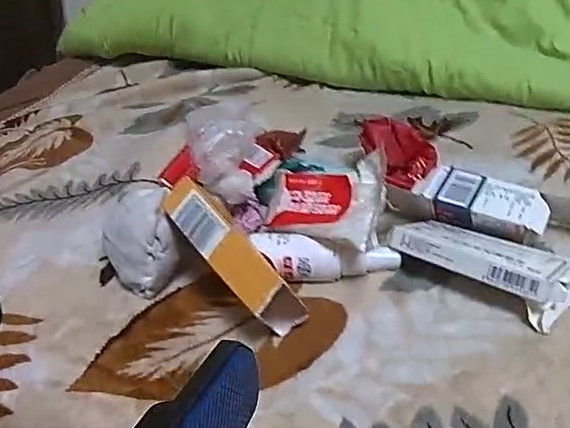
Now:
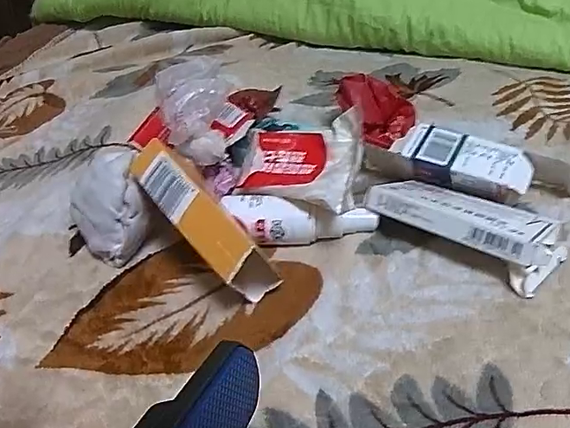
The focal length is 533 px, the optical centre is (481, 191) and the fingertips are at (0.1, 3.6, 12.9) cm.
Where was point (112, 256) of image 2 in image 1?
[143, 287]
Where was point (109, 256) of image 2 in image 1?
[139, 287]
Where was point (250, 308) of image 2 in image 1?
[277, 341]
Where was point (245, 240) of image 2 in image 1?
[274, 275]
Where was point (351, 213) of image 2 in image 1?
[375, 252]
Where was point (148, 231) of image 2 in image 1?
[177, 265]
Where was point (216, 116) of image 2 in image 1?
[244, 156]
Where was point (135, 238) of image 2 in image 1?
[165, 271]
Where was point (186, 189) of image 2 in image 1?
[217, 226]
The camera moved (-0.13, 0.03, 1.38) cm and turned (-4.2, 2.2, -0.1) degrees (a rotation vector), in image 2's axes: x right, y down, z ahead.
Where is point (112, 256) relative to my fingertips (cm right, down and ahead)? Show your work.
Same point in image 1: (143, 287)
Lens distortion: too large to triangulate
Depth by eye: about 26.3 cm
Right of the camera: about -22.2 cm
Down from the camera: about 3.9 cm
From the fingertips = (right, down, depth) - fingertips = (-22.2, 3.9, 26.3) - (0.1, 3.6, 12.9) = (-22.3, 0.3, 13.4) cm
If I closed now, would that point be between the fingertips? no
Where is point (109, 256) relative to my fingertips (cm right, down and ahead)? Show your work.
Same point in image 1: (139, 287)
Lens distortion: too large to triangulate
Depth by eye: about 26.4 cm
Right of the camera: about -22.6 cm
Down from the camera: about 3.9 cm
From the fingertips = (right, down, depth) - fingertips = (-22.6, 3.9, 26.4) - (0.1, 3.6, 12.9) = (-22.7, 0.3, 13.5) cm
If I closed now, would that point be between the fingertips? no
